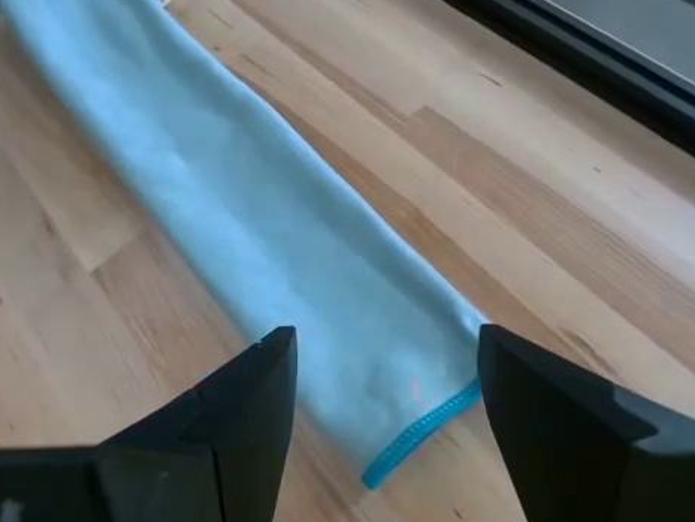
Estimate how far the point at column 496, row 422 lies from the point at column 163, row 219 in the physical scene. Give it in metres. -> 0.230
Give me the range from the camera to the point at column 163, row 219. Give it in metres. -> 0.274
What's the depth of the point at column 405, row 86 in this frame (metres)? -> 0.299
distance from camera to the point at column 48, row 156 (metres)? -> 0.303
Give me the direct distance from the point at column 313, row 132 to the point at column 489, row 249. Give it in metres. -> 0.124
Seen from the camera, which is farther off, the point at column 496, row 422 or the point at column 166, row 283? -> point at column 166, row 283
